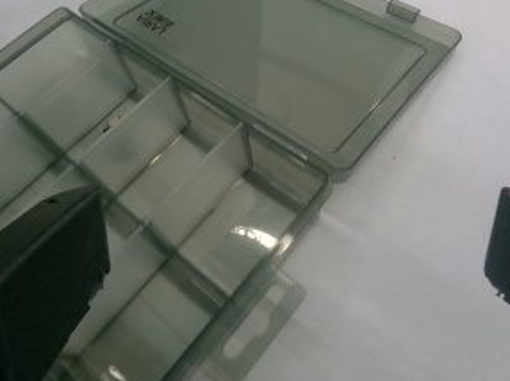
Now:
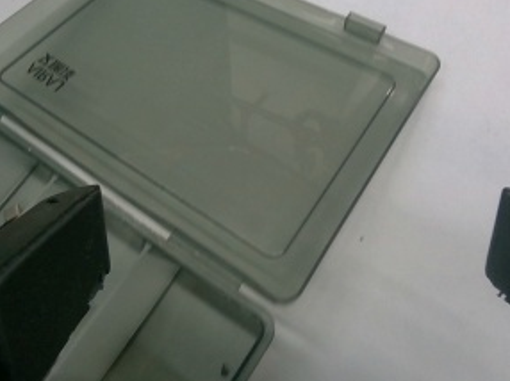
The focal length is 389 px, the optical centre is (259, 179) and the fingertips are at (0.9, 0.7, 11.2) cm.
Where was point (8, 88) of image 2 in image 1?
[122, 28]
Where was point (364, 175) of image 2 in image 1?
[397, 106]
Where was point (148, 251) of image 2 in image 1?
[241, 127]
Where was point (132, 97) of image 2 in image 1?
[219, 43]
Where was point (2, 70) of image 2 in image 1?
[117, 17]
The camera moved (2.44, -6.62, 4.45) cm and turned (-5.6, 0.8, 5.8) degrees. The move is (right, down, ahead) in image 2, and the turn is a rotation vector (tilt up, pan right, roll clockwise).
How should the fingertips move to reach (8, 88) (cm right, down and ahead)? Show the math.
Match in image 1: (122, 28)
Lens distortion: small
With the camera's turn undone = (122, 28) rotated by (5.6, -0.8, -5.8) degrees = (93, -3)
Shift in y = -3 - 88 = -91 px
Pixels from centre = -3 - 179 = -182 px
Depth = (focal length * move down - pixels from centre * move ahead) / shift = (389 * (-6.62) - (-182) * 4.45) / (-91) = (-2575.18 - (-809.9)) / (-91) = -1765.28 / (-91) = 19.4 cm
Right of the camera = (x - centre x) * depth / focal length = (8 - 259) * 19.4 / 389 = -12.5 cm
Down from the camera = (y - centre y) * depth / focal length = (88 - 179) * 19.4 / 389 = -4.5 cm
Offset = (right, down, depth) - fingertips = (-12.5, -4.5, 19.4) - (0.9, 0.7, 11.2) = (-13.4, -5.2, 8.2) cm
Is that point where the fingertips would close? no
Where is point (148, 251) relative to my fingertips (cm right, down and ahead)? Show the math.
Match in image 1: (241, 127)
Lens distortion: small
With the camera's turn undone = (241, 127) rotated by (5.6, -0.8, -5.8) degrees = (228, 90)
Shift in y = 90 - 251 = -161 px
Pixels from centre = 90 - 179 = -89 px
Depth = (focal length * move down - pixels from centre * move ahead) / shift = (389 * (-6.62) - (-89) * 4.45) / (-161) = (-2575.18 - (-396.05)) / (-161) = -2179.13 / (-161) = 13.5 cm
Right of the camera = (x - centre x) * depth / focal length = (148 - 259) * 13.5 / 389 = -3.9 cm
Down from the camera = (y - centre y) * depth / focal length = (251 - 179) * 13.5 / 389 = 2.5 cm
Offset = (right, down, depth) - fingertips = (-3.9, 2.5, 13.5) - (0.9, 0.7, 11.2) = (-4.8, 1.8, 2.3) cm
Is that point where the fingertips would close? no
